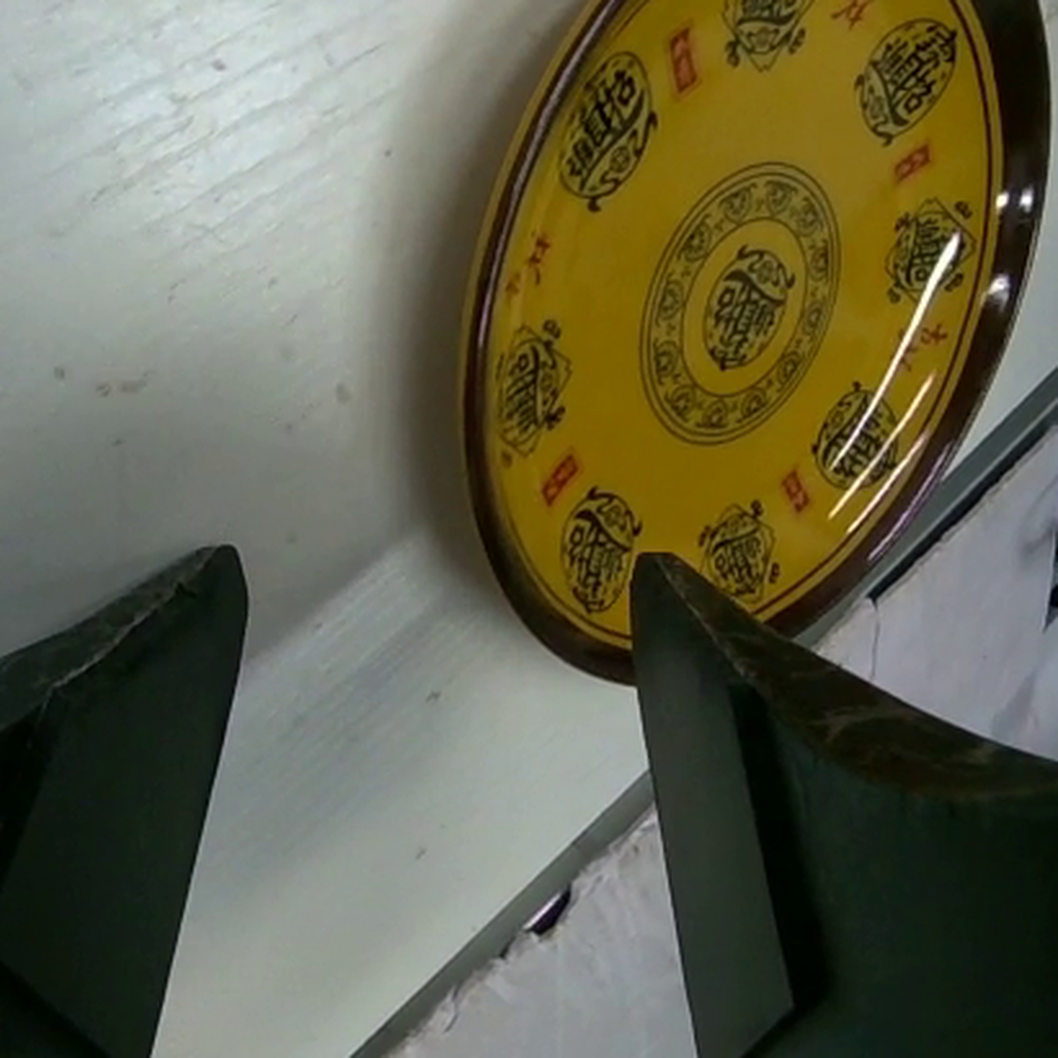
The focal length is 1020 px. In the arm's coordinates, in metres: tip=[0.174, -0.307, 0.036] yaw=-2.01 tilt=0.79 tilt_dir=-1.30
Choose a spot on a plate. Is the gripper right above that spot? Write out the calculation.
Plate: pixel (759, 230)
Spot straight below the gripper: (364, 526)
Offset right in the picture: about 0.083 m
Offset up in the picture: about 0.039 m
Picture right, in the arm's axes = (cos(yaw), sin(yaw)) = (cos(-2.01), sin(-2.01)) = (-0.425, -0.905)
Picture up, in the arm's axes = (-sin(yaw), cos(yaw)) = (0.905, -0.425)
Move = offset right * picture right + offset up * picture up = 0.083 * (-0.425, -0.905) + 0.039 * (0.905, -0.425) = (0.000, -0.092) m
Goal = tip + move = (0.174, -0.307) + (0.000, -0.092) = (0.174, -0.399) m
Length of the move = sqrt(0.000^2 + (-0.092)^2) = 0.092 m
Lined up (within 0.02 m)? 0.092 >= 0.02, so no
